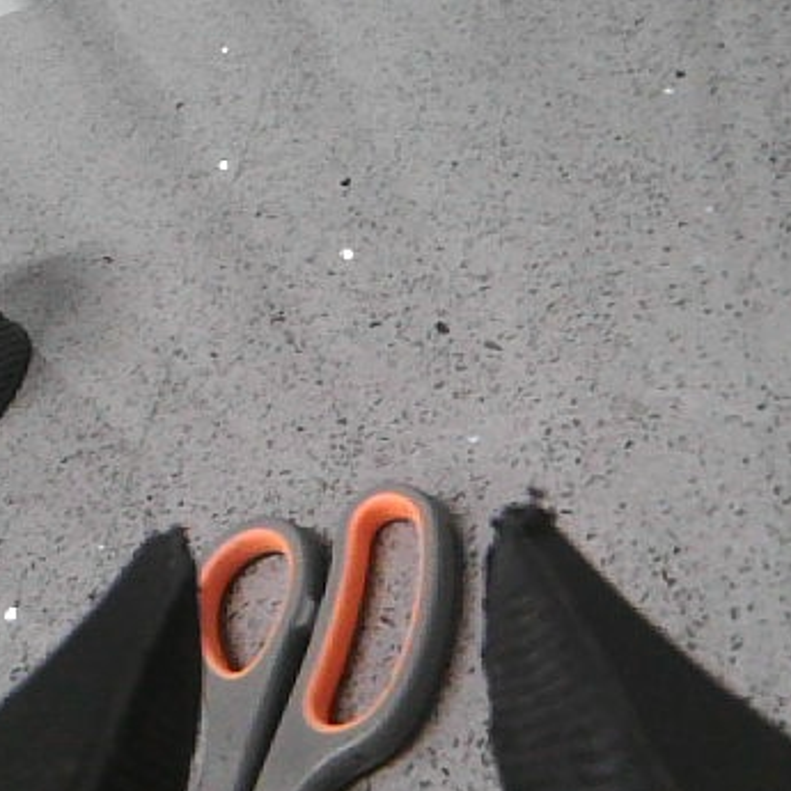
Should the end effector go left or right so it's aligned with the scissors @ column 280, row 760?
Left.

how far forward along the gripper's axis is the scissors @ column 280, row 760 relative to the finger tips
About 11.5 cm.

